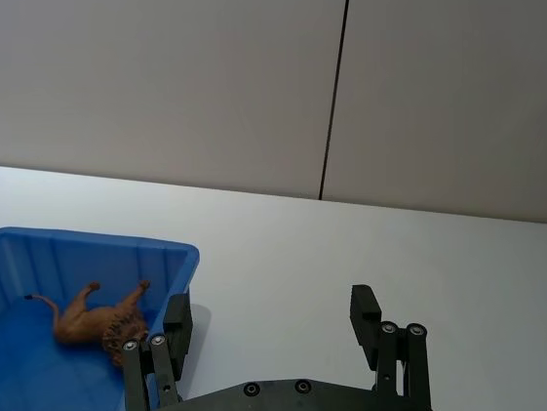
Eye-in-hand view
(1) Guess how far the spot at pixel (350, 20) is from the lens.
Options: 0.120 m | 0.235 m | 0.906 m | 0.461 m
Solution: 0.461 m
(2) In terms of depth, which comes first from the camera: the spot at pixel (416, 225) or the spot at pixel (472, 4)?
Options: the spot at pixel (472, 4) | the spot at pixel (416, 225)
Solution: the spot at pixel (472, 4)
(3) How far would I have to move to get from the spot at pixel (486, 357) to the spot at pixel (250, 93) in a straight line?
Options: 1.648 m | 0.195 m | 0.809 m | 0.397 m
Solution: 0.397 m
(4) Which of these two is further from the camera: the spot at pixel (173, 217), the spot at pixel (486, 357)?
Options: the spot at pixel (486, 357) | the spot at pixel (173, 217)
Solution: the spot at pixel (173, 217)
